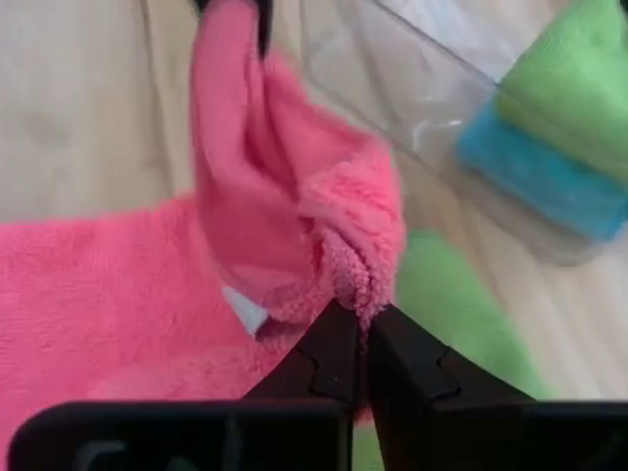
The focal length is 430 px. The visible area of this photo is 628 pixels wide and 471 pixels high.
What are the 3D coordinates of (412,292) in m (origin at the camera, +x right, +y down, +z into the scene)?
(0.047, 0.027, 0.202)

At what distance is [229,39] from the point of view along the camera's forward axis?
0.425 feet

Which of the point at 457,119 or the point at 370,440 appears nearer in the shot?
the point at 370,440

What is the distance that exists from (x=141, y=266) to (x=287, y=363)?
16.8 centimetres

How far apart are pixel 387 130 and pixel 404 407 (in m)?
0.230

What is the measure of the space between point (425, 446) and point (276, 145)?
4.00 inches

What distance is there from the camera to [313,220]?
0.375 feet

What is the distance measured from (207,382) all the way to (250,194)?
98 mm

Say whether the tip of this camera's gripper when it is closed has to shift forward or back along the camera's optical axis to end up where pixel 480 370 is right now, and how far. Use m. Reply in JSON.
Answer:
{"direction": "back", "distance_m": 0.042}

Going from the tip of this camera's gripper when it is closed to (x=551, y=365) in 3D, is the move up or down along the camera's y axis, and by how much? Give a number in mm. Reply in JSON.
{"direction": "down", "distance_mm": 51}

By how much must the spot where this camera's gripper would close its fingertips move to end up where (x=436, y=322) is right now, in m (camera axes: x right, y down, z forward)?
(0.044, 0.021, 0.088)

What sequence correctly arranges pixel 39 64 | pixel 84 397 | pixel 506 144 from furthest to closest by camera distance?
pixel 39 64 → pixel 506 144 → pixel 84 397

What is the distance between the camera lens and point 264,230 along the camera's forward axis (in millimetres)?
136

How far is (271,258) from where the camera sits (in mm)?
139

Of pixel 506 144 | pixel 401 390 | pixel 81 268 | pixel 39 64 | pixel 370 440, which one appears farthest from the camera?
pixel 39 64

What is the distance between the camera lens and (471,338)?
195mm

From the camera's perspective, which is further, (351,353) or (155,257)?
(155,257)

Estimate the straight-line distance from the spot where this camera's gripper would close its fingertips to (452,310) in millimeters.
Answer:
105

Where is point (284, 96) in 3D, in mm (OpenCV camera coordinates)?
(-9, -45, 139)

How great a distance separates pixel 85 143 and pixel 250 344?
15.3cm

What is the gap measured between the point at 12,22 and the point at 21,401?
0.237 meters

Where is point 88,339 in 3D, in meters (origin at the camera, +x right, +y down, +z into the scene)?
(-0.104, 0.048, 0.197)

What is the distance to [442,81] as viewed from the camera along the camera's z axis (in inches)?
11.76

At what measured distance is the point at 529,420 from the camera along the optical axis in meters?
0.036

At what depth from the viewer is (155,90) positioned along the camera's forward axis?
0.877 ft

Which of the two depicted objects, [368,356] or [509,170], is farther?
[509,170]

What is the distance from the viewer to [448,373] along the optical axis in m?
0.065
